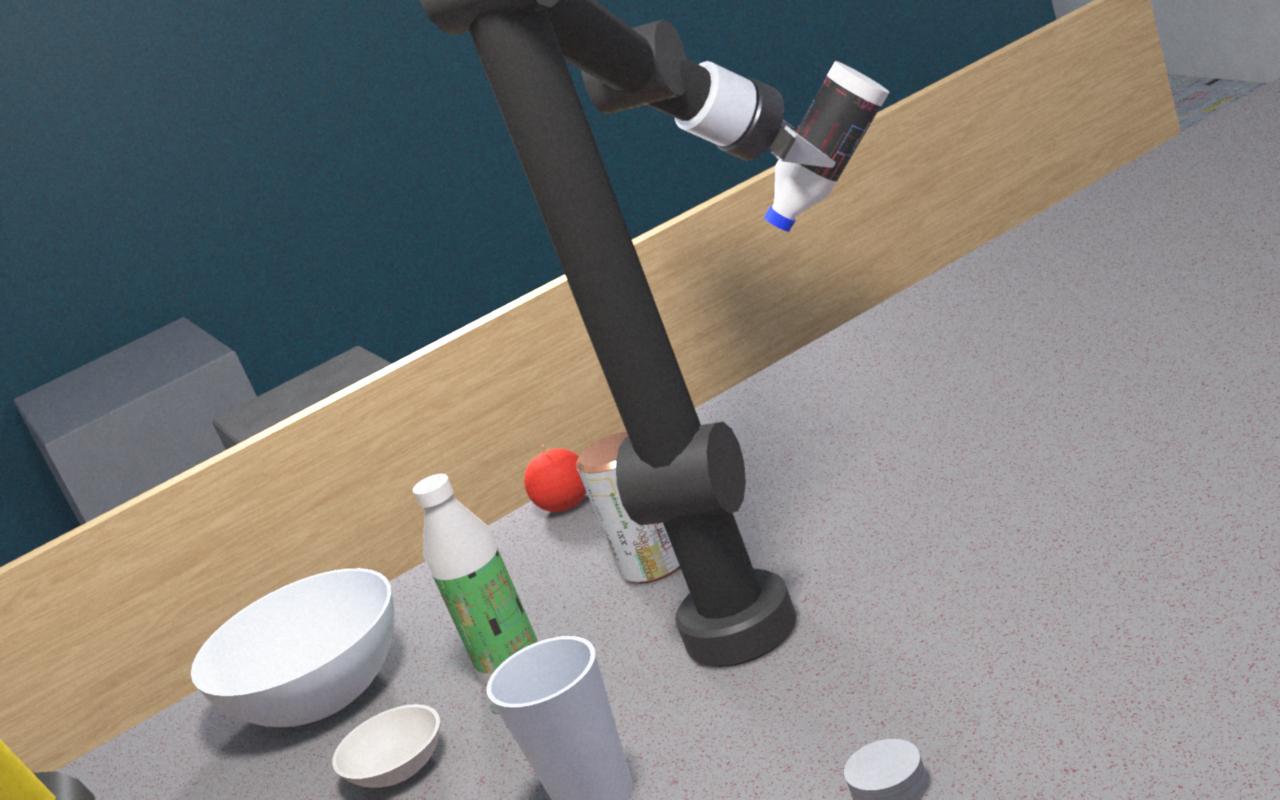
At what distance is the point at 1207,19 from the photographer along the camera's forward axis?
15.161ft

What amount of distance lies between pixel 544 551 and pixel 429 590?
11.8cm

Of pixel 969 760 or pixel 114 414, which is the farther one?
pixel 114 414

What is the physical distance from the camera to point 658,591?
4.845ft

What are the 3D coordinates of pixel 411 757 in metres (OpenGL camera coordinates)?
(-0.178, -0.278, -1.317)

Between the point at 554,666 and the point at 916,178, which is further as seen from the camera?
the point at 916,178

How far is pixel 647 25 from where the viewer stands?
1568mm

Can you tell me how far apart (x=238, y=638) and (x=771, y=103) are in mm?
712

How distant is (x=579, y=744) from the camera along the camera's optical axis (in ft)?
3.864

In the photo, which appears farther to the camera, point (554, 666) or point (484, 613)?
point (484, 613)

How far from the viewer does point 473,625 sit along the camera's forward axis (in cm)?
139.8

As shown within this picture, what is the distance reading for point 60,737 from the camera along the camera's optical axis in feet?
5.985

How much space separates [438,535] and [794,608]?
29.3cm

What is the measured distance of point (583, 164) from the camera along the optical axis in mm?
1189

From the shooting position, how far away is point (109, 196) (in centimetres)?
426.3

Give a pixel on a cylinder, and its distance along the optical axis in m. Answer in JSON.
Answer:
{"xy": [886, 772], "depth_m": 1.112}

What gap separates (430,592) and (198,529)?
360 mm

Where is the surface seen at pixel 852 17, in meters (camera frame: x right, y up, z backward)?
(0.622, 1.120, -4.963)
